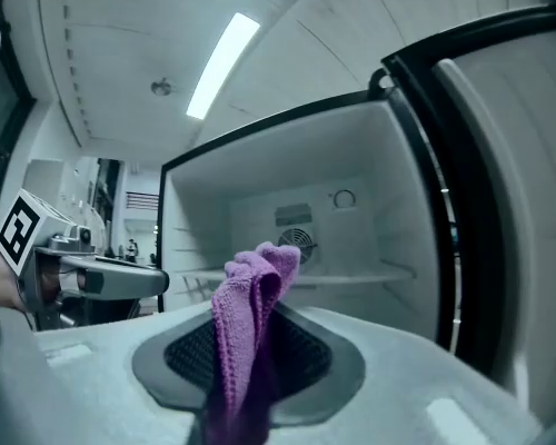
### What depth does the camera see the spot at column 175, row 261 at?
~10.7 inches

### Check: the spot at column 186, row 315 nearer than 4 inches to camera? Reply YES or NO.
YES

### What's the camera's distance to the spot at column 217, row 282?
~14.5 inches

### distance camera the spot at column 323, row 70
~58.6 inches

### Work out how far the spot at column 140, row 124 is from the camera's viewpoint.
~64.8 inches

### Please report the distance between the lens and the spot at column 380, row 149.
~7.7 inches

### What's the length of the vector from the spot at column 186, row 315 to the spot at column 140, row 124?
~109.1 inches

